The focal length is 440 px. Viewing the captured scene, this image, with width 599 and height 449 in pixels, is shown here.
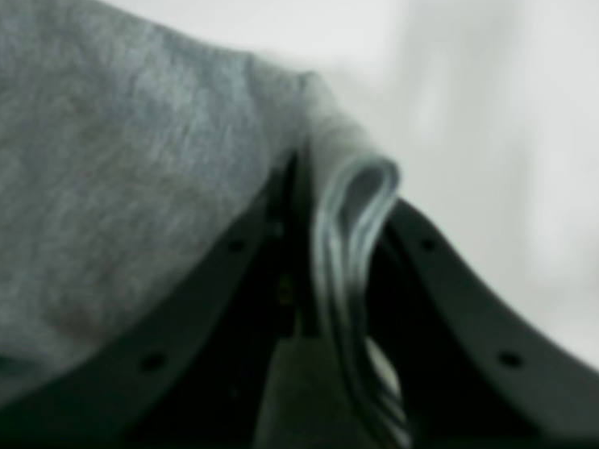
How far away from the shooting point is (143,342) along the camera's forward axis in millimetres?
65

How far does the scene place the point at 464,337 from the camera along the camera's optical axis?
0.062 metres

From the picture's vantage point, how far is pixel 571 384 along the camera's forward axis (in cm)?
5.3

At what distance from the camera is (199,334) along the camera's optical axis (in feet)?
0.215

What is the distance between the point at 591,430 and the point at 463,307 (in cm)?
2.4

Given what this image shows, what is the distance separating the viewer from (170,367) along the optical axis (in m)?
0.060

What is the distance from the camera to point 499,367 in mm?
57

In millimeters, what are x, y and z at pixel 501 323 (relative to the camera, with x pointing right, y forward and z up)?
(30, 64, -15)

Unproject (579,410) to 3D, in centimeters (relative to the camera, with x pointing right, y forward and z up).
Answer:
(3.2, 5.0, -2.2)

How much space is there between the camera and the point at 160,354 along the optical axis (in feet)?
0.206

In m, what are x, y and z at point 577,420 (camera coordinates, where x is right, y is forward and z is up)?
(0.031, 0.048, -0.022)

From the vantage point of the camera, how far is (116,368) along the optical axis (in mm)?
60

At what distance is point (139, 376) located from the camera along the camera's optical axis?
5.9cm
